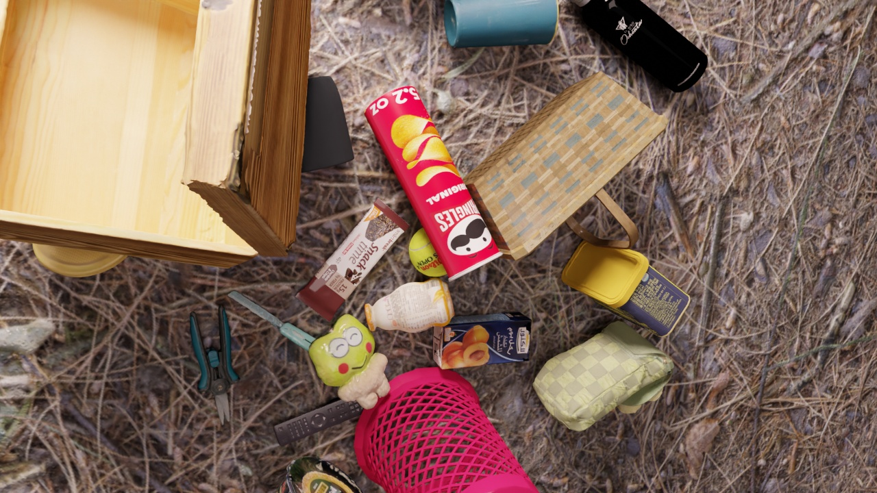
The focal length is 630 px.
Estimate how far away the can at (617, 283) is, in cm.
84.5
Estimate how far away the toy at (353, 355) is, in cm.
77.7
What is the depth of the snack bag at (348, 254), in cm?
78.1
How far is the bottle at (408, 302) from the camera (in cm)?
79.1
